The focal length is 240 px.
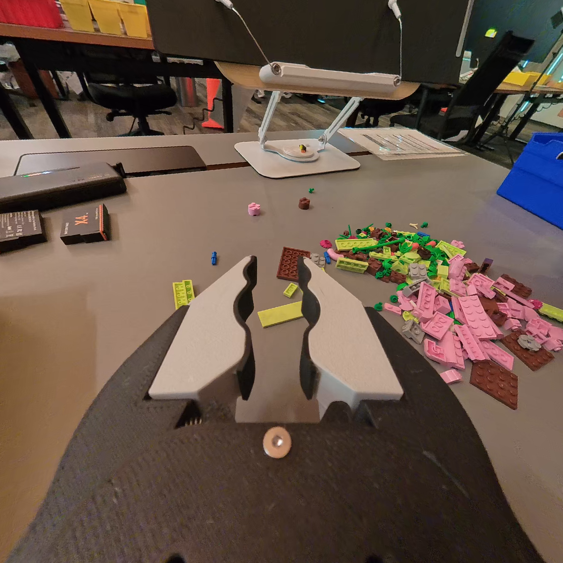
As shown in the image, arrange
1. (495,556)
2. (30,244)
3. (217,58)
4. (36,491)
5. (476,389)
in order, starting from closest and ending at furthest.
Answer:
(495,556) < (36,491) < (476,389) < (30,244) < (217,58)

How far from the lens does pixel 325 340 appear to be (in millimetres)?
79

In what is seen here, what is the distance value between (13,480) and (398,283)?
0.321 m

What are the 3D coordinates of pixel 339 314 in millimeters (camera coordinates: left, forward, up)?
(-22, 90, -12)

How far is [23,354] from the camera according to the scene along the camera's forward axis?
0.169 m

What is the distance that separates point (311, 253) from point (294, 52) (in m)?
0.265

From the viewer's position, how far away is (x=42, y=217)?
271mm

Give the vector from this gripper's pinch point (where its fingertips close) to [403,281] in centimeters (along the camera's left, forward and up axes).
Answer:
(-13.3, 10.5, -1.5)

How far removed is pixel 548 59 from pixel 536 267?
6.621m

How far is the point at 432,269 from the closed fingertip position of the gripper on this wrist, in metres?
0.200

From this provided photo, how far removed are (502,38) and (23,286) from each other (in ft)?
8.106

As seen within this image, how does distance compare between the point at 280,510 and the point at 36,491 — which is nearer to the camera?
the point at 280,510

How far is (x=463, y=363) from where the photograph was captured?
0.195 m

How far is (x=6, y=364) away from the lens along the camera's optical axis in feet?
0.535

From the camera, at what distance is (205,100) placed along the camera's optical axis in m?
3.488

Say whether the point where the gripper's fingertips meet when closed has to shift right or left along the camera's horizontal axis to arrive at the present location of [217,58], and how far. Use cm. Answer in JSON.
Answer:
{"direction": "left", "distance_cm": 7.6}

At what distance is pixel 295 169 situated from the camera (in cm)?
43.1

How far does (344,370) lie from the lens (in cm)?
6.9

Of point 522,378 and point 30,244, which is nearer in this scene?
point 522,378

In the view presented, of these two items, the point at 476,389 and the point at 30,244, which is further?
the point at 30,244

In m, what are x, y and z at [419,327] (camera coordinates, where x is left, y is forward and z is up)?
(-0.127, 0.217, -0.042)

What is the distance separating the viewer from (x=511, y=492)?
5.75 inches

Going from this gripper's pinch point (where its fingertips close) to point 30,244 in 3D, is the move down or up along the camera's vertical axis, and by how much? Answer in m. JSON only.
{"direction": "up", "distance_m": 0.023}

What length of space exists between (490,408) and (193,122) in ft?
11.327

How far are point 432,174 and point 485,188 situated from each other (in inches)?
4.06

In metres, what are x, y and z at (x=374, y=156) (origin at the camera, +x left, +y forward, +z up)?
(-0.211, 0.539, 0.285)

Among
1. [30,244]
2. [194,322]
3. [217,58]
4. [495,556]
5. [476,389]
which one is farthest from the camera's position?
[217,58]
